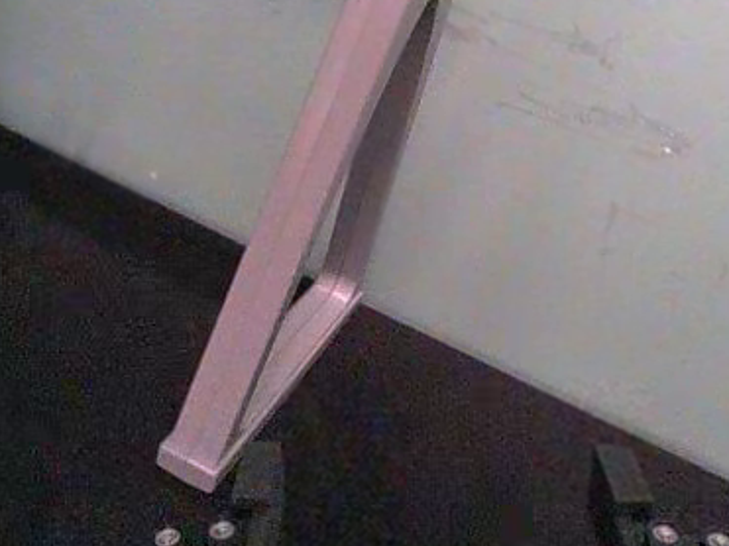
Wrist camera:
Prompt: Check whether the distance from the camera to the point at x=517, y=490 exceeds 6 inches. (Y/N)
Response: Y

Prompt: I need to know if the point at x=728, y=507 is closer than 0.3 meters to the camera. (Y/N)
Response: N

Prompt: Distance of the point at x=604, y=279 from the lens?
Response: Maybe 410 millimeters.

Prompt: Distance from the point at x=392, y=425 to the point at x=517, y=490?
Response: ~66 millimeters

